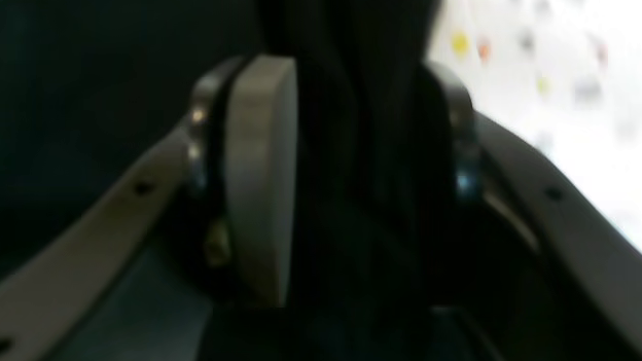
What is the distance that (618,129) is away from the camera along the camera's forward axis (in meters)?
0.203

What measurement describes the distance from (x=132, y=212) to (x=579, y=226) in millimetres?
62

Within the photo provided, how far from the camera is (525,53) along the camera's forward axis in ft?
0.675

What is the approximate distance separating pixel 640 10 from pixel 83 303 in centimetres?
20.3

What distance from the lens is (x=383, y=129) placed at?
0.640 ft

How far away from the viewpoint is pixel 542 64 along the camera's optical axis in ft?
0.672

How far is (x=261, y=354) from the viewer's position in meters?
0.225

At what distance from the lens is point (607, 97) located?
0.661 ft

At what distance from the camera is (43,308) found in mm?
65

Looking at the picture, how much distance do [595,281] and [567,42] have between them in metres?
0.160

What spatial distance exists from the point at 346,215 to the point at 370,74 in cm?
5.0

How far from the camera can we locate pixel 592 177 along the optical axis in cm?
20.9

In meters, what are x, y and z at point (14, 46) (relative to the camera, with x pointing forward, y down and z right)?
(0.228, -0.054, -0.122)

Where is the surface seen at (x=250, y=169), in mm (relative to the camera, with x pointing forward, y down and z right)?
(91, -2, -11)

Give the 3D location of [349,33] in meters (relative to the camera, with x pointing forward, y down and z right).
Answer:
(0.194, -0.051, 0.010)

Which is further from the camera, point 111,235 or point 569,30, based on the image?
point 569,30

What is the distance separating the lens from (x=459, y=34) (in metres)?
0.209

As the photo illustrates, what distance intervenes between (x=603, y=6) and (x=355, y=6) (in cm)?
9.0

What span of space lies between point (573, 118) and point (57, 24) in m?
0.203
